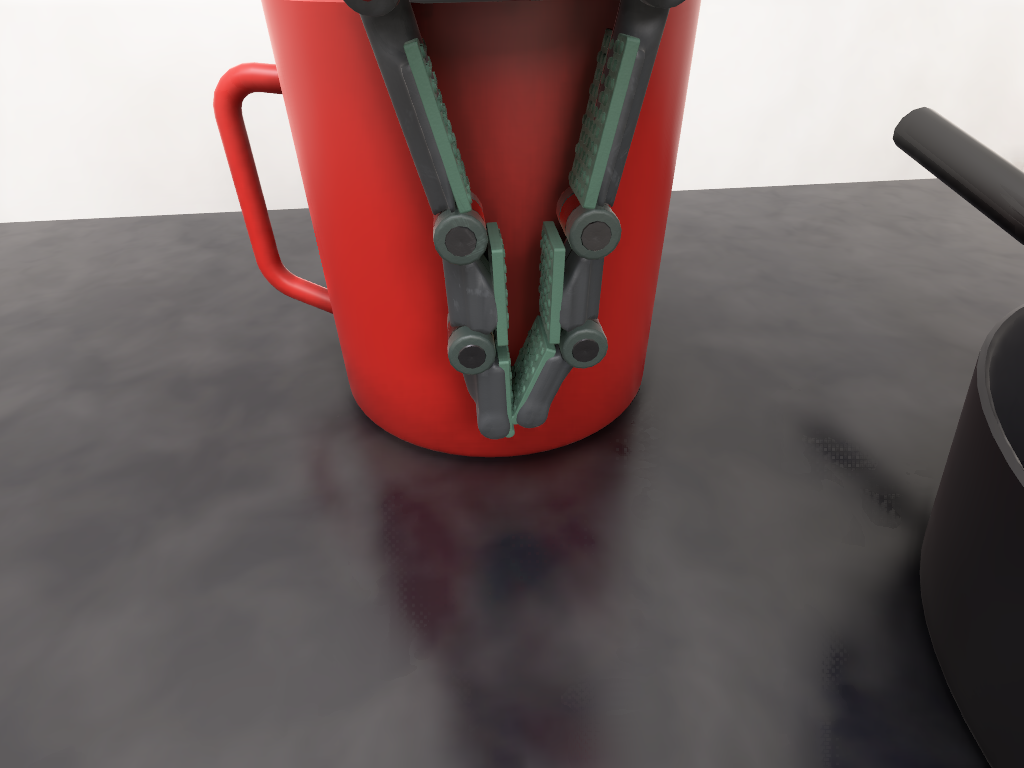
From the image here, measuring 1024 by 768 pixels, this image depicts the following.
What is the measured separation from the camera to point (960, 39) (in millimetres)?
633

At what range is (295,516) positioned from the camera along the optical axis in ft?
0.775

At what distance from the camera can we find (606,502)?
0.240 m

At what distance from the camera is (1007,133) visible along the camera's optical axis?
2.292 feet

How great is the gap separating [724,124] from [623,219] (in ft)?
1.772

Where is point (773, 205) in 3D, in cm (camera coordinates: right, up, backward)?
(22.9, 15.6, -51.8)

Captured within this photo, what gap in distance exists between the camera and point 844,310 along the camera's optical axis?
36.5cm

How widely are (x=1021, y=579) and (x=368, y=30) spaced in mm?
205

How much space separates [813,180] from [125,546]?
76.4cm

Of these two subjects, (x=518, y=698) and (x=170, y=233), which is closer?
(x=518, y=698)

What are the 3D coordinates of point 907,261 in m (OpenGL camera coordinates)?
(0.282, 0.087, -0.421)

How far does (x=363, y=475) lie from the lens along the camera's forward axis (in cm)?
25.5

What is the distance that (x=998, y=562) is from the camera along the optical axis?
14.7cm

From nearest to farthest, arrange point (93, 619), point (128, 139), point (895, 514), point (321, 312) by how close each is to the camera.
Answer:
point (93, 619), point (895, 514), point (321, 312), point (128, 139)

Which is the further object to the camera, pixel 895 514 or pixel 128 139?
pixel 128 139

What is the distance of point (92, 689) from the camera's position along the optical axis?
0.181m

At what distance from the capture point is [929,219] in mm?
486

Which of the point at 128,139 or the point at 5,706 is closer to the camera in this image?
the point at 5,706

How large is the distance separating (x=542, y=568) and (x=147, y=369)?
0.813 feet

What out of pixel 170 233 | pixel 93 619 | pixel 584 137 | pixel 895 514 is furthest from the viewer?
pixel 170 233

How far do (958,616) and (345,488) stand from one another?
0.213 m

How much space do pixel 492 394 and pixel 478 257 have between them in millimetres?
51

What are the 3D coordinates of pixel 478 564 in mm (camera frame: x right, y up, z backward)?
(-12, -66, -217)
